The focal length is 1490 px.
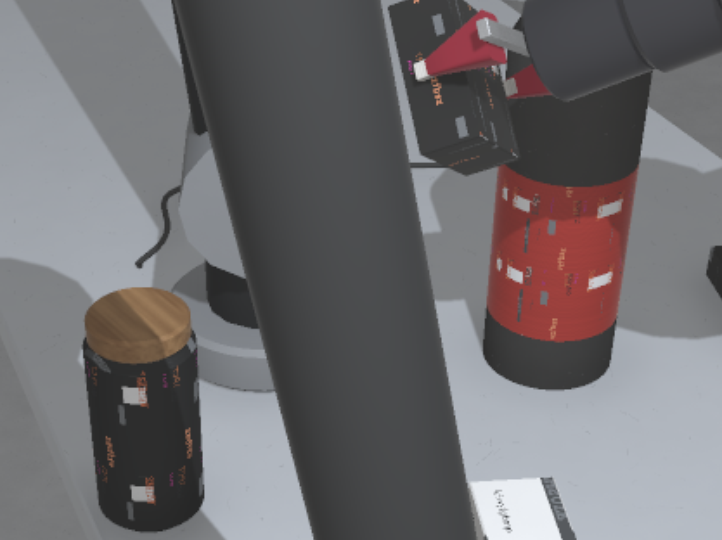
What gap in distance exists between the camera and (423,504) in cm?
49.4

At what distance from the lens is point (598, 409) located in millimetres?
1001

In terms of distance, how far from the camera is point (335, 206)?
43.1 centimetres

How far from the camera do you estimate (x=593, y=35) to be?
73.7 centimetres

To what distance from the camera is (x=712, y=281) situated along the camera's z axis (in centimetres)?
113.4

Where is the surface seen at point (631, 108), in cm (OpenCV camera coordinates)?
(16.1, -9.6, 92.0)

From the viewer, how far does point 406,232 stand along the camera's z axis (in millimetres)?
452

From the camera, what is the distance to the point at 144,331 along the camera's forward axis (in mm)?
819

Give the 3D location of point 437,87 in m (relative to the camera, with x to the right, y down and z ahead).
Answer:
(0.038, -0.092, 0.770)

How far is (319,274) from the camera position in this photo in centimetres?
44.2

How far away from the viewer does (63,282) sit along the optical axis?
112.2 centimetres

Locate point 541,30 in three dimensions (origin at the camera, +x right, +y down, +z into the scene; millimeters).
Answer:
(87, -117, 749)
